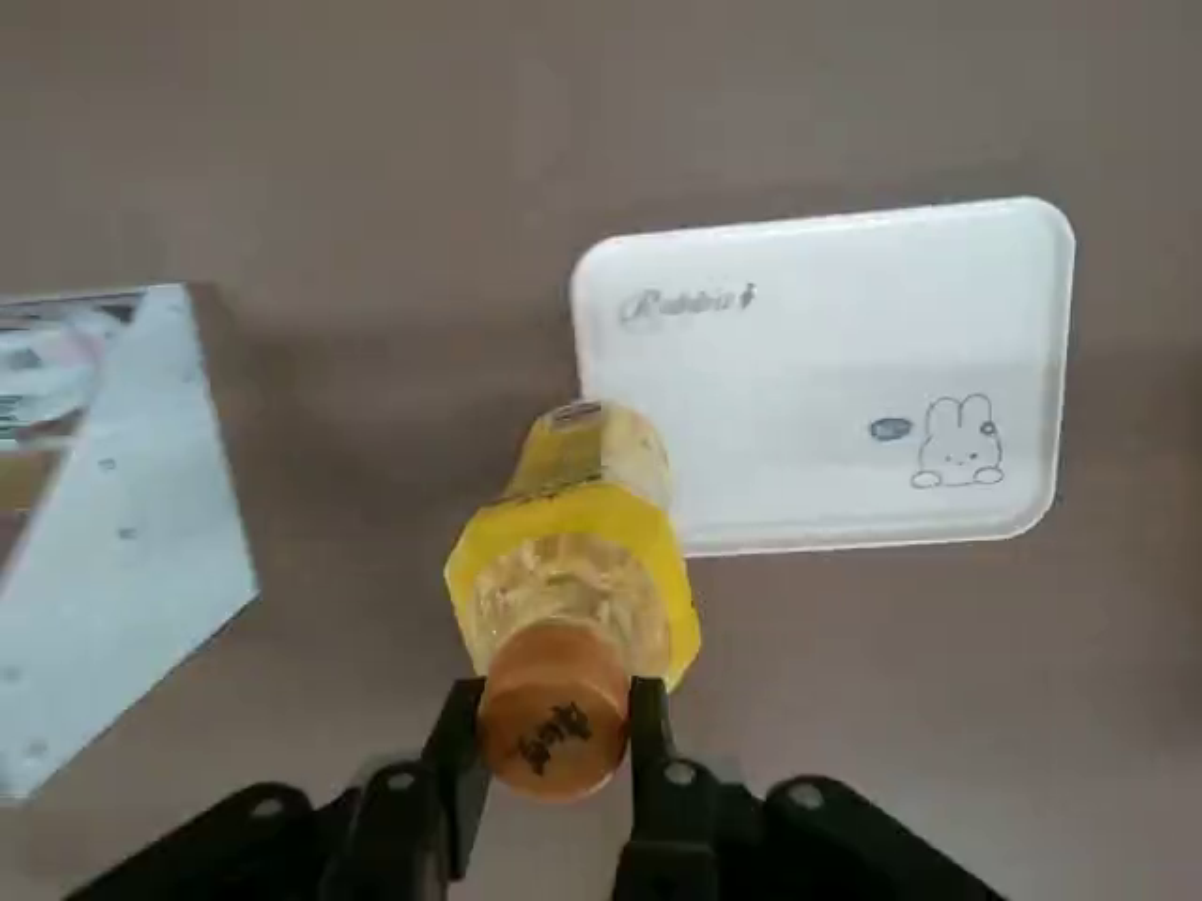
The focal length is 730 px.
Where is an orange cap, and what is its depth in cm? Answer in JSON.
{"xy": [553, 704], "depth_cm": 13.2}
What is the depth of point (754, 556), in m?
0.519
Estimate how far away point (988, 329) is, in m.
0.459
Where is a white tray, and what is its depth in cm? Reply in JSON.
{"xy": [849, 376], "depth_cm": 47.5}
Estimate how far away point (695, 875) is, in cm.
7.9
